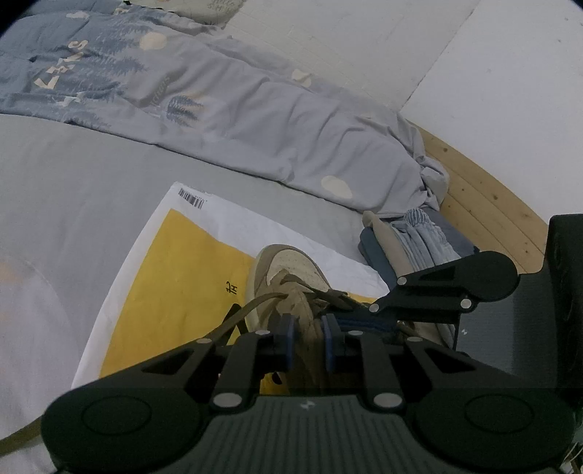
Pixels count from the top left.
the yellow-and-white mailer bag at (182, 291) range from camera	8.4 inches
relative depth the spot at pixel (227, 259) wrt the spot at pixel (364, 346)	7.9 inches
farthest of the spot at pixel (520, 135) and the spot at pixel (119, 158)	the spot at pixel (520, 135)
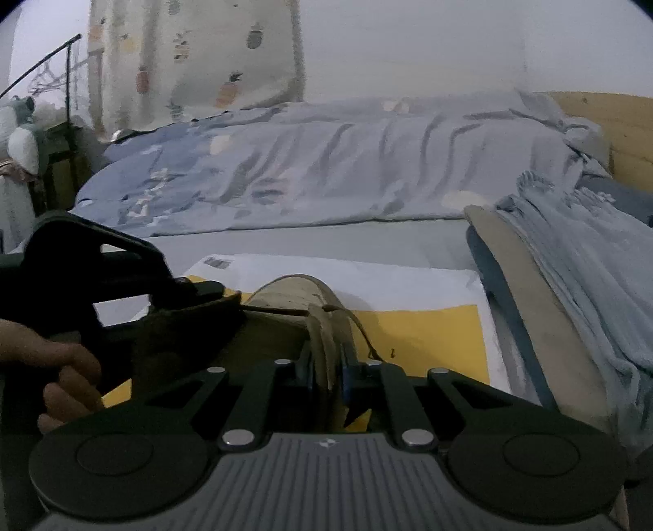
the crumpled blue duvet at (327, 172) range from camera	29.3 inches
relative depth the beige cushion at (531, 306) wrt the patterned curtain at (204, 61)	-31.5 inches
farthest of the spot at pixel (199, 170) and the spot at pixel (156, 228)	the spot at pixel (199, 170)
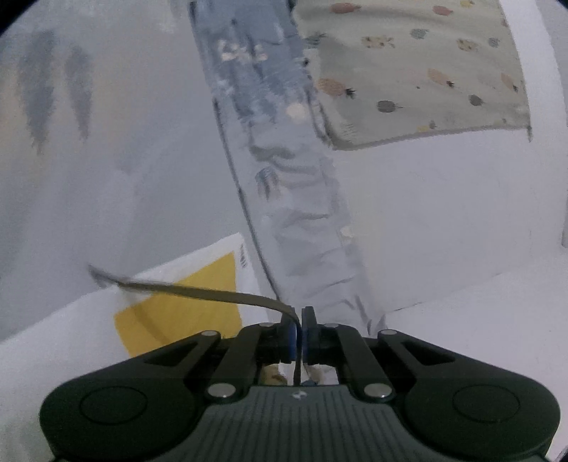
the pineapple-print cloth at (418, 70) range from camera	40.1 inches
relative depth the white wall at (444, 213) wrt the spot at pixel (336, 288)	18.0 inches
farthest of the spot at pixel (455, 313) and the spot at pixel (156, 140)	the spot at pixel (455, 313)
